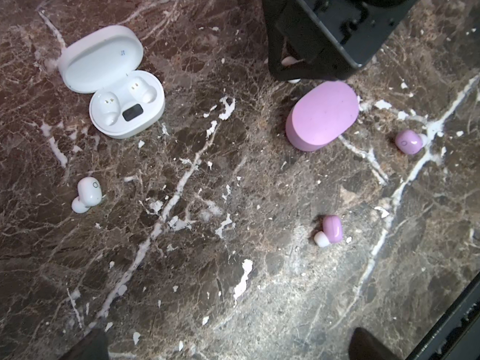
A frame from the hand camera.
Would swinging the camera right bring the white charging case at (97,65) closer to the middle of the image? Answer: no
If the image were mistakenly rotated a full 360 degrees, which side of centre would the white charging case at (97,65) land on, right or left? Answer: left
